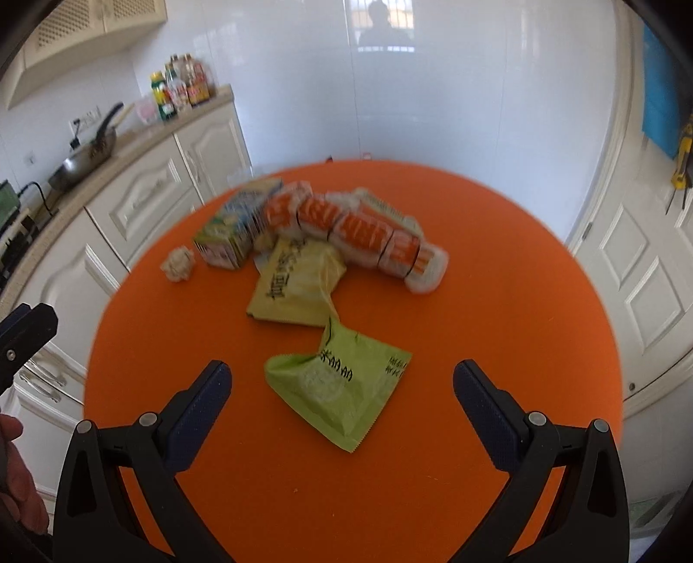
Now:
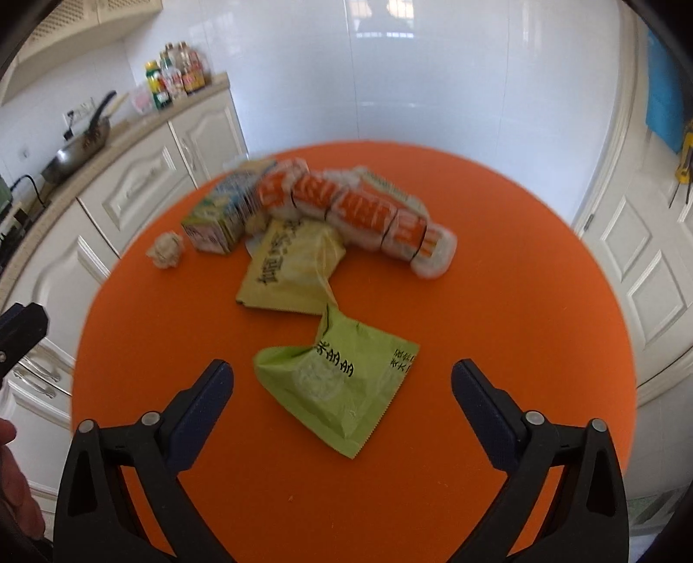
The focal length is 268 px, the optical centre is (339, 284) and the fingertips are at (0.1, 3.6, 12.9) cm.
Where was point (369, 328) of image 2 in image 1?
[366, 338]
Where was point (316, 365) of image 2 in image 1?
[320, 371]
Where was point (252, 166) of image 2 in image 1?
[258, 186]
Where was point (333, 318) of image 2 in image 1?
[335, 330]
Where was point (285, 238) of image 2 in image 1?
[291, 257]
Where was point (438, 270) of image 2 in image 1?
[430, 286]
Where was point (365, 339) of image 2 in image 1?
[363, 348]
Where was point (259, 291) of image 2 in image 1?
[268, 305]
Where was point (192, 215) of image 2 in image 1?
[204, 232]
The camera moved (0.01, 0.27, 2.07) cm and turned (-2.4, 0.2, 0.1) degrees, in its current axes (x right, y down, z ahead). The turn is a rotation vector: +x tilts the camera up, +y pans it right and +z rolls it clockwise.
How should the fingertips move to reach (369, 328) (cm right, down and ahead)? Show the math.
Match in image 1: (366, 338)
Lens distortion: small
Corrected for the turn = (366, 338) rotated by (2.4, -0.2, -0.1) degrees = (365, 326)
Disparity in x = 365 − 369 = -4 px, too small to triangulate
Depth ≈ 15.6 cm
Right of the camera = (x − centre x) × depth / focal length = (369 − 339) × 15.6 / 268 = 1.7 cm
Down from the camera = (y − centre y) × depth / focal length = (328 − 284) × 15.6 / 268 = 2.6 cm
From the fingertips = (right, down, depth) − fingertips = (1.7, 2.6, 15.6) − (0.1, 3.6, 12.9) = (1.6, -1.0, 2.7) cm
If I closed now, would that point be between the fingertips? no
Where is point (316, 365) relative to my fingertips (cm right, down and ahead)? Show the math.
Match in image 1: (320, 371)
Lens distortion: small
Corrected for the turn = (320, 371) rotated by (2.4, -0.2, -0.1) degrees = (319, 359)
Disparity in y = 359 − 365 = -6 px, too small to triangulate
Depth ≈ 13.7 cm
Right of the camera ≈ -1.2 cm
Down from the camera ≈ 4.3 cm
From the fingertips = (right, down, depth) − fingertips = (-1.2, 4.3, 13.7) − (0.1, 3.6, 12.9) = (-1.3, 0.7, 0.8) cm
If I closed now, would that point be between the fingertips? maybe
